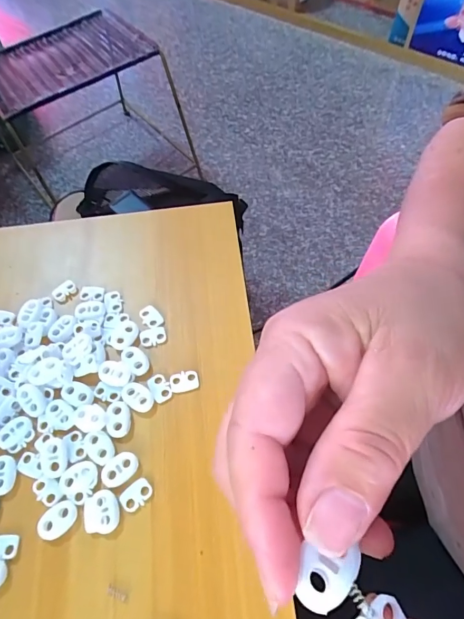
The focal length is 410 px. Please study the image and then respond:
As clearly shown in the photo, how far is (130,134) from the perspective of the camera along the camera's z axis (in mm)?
1286

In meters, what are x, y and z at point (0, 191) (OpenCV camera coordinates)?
(-0.693, -0.352, 1.187)

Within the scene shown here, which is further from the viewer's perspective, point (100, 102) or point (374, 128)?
point (100, 102)

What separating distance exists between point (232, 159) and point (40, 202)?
558 mm

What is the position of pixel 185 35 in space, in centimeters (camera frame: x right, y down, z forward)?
(-17.8, -105.4, 156.5)

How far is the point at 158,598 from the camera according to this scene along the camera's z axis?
8.11 inches

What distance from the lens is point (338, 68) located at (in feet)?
4.614

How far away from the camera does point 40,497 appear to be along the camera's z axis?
0.230m

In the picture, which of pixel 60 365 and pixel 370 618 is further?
pixel 60 365

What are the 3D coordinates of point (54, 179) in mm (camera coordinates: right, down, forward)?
(-527, -385, 1186)

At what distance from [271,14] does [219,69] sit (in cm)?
41.7

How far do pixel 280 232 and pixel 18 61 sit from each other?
73.9 centimetres

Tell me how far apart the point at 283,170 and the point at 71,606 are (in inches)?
43.68

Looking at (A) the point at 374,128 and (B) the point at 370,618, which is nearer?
(B) the point at 370,618

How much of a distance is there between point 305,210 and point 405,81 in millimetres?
659

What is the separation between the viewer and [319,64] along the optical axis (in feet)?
4.626

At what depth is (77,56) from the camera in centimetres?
93.2

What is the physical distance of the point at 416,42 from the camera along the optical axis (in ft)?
4.276

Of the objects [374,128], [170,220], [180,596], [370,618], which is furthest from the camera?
[374,128]

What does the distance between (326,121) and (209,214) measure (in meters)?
1.076

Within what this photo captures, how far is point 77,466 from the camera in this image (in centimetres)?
23.7

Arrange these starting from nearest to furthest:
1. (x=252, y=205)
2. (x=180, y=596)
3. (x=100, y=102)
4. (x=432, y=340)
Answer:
(x=432, y=340), (x=180, y=596), (x=252, y=205), (x=100, y=102)

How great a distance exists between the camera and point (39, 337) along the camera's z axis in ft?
0.918
